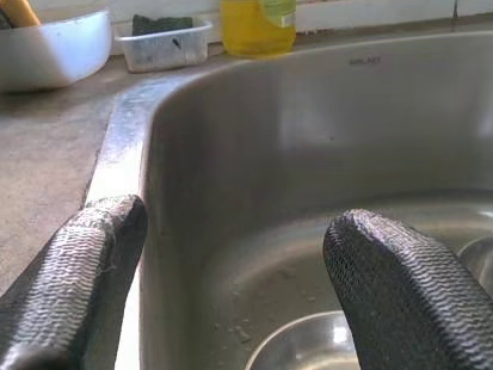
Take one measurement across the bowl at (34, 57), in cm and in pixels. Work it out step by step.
Physical size ~ 5.3 cm
Edge pixels: (30, 26), (39, 90)
Size in the image = sqrt((39 - 30)**2 + (90 - 26)**2) = 65 px
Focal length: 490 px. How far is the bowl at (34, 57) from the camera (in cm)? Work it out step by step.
Depth = focal length * physical size / size in the image = 490 * 5.3 / 65 = 40.0 cm
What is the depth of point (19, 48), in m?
0.375
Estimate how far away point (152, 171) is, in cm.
27.2
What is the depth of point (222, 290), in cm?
42.9
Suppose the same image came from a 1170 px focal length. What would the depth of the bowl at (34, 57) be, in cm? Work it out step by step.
Depth = focal length * physical size / size in the image = 1170 * 5.3 / 65 = 95.4 cm
